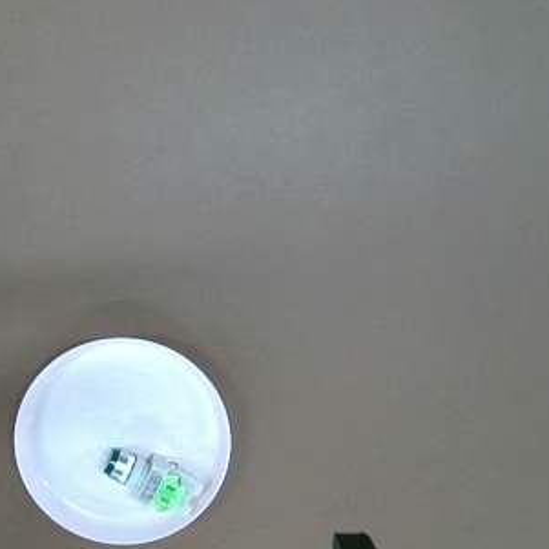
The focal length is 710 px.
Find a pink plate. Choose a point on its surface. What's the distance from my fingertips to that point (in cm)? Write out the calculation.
Where the fingertips would meet: at (125, 547), depth ≈ 16.4 cm
Pink plate: at (77, 482), depth ≈ 61.4 cm
Forward = object depth − fingertip depth = 61.4 − 16.4 = 45.0 cm
Right of the fingertips ≈ -7.1 cm
Down from the fingertips ≈ 10.7 cm
Distance = √(forward² + right² + down²) = √(45.0² + (-7.1)² + 10.7²) = 46.8 cm
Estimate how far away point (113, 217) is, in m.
0.59
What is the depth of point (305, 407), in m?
0.61
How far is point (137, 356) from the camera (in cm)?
59.9
